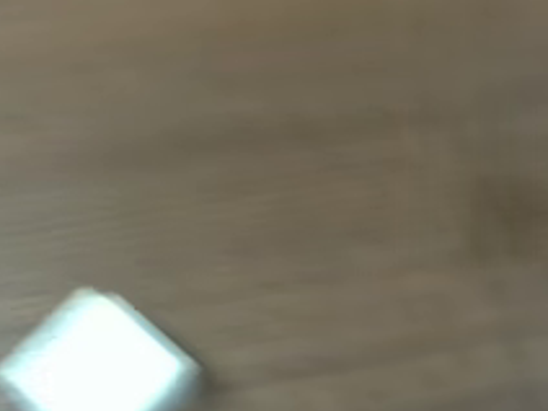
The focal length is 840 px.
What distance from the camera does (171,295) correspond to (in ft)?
0.800

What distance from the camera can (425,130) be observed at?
27.8 cm

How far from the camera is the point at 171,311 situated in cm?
24.2

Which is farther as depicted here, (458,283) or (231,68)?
(231,68)

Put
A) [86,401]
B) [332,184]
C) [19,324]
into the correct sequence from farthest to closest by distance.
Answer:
[332,184] > [19,324] > [86,401]

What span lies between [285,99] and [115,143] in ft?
0.190

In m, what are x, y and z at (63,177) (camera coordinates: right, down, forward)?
(-0.066, -0.009, 0.260)

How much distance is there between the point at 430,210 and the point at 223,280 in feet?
0.224

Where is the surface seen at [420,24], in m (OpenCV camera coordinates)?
(0.050, -0.063, 0.299)

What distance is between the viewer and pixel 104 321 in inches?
8.17

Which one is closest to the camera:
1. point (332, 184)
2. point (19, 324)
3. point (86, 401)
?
point (86, 401)

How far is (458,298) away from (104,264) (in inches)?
4.14

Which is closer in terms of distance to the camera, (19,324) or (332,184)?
(19,324)

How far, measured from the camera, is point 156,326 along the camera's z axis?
239 mm

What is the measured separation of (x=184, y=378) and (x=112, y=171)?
0.080m

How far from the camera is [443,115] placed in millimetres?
281

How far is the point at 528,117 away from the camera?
284 millimetres

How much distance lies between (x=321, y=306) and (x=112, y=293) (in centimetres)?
6.1

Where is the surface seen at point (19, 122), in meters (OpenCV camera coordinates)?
(-0.083, -0.027, 0.268)

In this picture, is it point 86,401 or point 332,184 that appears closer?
point 86,401

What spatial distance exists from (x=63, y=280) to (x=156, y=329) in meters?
0.032

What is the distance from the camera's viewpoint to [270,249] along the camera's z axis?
0.254 meters

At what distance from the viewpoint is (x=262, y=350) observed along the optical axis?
0.238m
